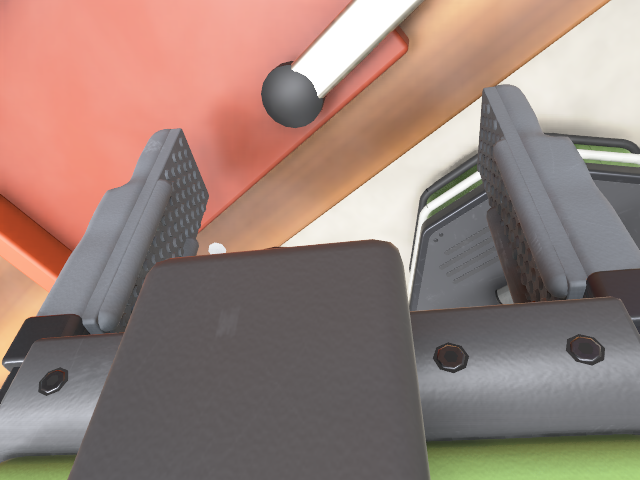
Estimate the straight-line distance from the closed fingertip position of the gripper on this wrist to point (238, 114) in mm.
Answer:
39

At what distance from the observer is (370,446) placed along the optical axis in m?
0.039

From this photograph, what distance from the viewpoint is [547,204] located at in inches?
3.98

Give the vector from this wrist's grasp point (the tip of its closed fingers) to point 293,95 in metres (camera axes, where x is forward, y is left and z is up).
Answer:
(-0.005, 0.012, 0.015)

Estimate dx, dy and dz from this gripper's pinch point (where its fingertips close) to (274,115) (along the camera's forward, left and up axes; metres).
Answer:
(0.001, 0.019, 0.010)

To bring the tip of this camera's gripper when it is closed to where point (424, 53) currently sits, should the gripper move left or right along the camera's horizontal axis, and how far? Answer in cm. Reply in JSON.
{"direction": "right", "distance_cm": 3.1}

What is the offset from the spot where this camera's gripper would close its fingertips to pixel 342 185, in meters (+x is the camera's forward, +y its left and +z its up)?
(0.038, -0.005, -0.008)

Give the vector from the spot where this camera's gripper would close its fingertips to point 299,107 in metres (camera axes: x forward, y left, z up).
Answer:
(-0.004, 0.010, 0.012)

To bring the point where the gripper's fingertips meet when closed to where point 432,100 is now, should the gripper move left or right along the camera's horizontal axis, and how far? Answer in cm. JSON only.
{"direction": "right", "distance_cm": 3.5}

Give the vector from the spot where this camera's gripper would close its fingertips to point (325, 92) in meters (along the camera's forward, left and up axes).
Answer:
(-0.005, 0.002, 0.016)

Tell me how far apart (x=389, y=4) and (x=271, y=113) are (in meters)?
0.048

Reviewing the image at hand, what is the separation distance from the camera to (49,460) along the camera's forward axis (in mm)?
68

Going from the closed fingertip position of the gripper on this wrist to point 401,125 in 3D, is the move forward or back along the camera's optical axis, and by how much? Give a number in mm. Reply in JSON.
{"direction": "forward", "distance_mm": 20}

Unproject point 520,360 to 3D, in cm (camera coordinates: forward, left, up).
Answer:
(6.6, -2.7, -1.6)

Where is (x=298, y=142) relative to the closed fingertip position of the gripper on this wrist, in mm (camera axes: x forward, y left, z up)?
(18, 12, 5)

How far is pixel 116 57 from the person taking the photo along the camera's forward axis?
0.552 feet

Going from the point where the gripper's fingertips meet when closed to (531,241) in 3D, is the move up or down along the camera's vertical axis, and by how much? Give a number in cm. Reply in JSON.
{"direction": "down", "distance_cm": 3.0}

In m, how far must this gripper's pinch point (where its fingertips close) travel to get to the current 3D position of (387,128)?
0.032

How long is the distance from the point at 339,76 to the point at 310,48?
0.038ft

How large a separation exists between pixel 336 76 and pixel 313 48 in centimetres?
1.0
